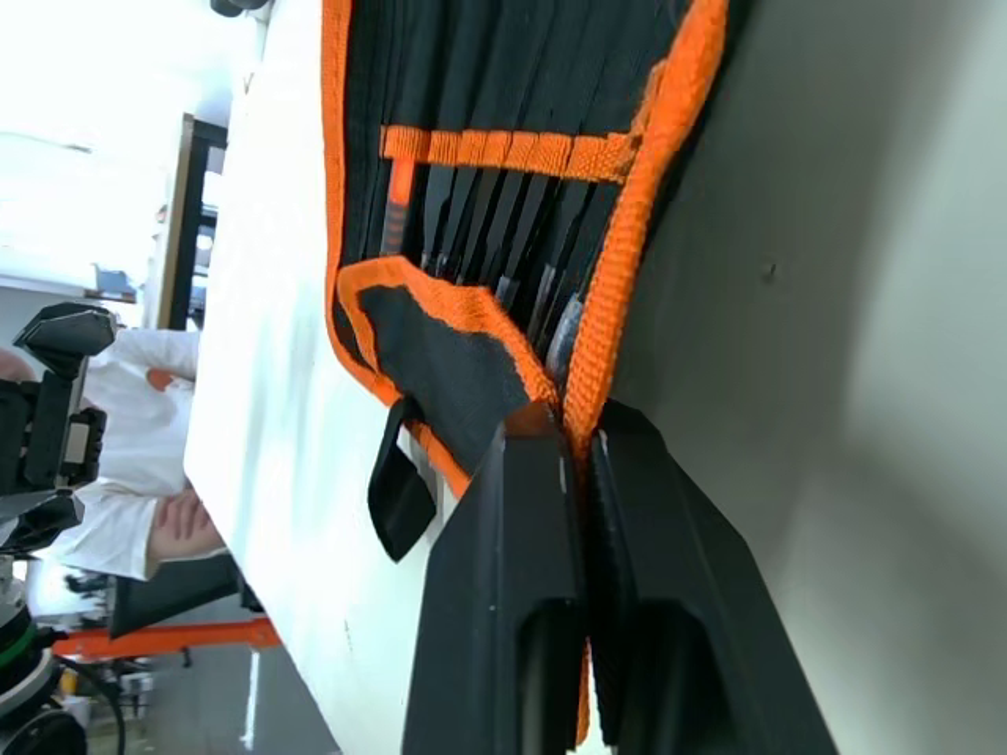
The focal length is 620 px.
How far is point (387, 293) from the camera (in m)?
0.205
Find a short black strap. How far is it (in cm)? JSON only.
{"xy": [400, 502], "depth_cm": 19.6}
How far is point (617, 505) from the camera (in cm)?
6.7
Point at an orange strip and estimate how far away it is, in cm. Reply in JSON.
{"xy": [586, 158], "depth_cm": 11.9}
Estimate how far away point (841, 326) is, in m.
0.093
